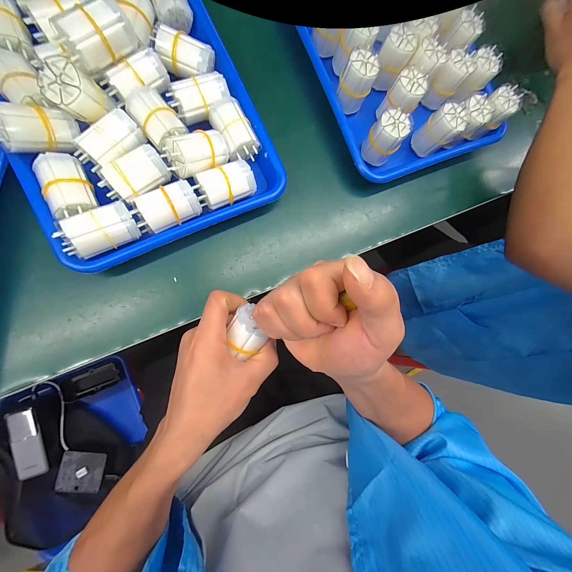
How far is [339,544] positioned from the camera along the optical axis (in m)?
0.229

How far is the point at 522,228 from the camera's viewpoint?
0.317 m

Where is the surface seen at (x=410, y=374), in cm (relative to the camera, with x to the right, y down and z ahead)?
(56.2, 39.8, 113.8)

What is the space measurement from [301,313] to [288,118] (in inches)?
11.61

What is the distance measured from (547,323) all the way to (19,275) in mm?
714

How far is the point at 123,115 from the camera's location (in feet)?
0.814

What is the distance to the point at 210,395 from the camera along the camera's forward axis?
200 millimetres

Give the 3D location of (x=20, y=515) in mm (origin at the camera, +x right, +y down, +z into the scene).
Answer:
(-473, 408, 448)

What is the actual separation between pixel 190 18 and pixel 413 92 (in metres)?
0.274

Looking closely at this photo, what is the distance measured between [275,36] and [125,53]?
0.187 meters

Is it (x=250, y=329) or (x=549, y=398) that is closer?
(x=250, y=329)

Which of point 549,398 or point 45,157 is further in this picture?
point 549,398

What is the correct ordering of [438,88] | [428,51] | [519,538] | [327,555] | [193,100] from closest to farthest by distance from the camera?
[519,538], [327,555], [193,100], [428,51], [438,88]

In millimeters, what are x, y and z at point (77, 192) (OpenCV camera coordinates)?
(-198, -89, 240)

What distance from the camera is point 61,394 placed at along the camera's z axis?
517 mm

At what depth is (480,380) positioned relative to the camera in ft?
2.101

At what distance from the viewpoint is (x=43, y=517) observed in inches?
18.14

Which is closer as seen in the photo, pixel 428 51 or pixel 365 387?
pixel 365 387

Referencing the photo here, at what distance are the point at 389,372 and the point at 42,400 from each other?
25.86 inches

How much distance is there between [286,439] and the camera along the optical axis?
14.21 inches

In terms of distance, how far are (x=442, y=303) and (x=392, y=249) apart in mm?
178

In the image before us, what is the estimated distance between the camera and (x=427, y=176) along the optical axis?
363 mm

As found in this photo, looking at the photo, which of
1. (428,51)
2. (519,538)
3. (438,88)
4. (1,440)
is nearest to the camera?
(519,538)
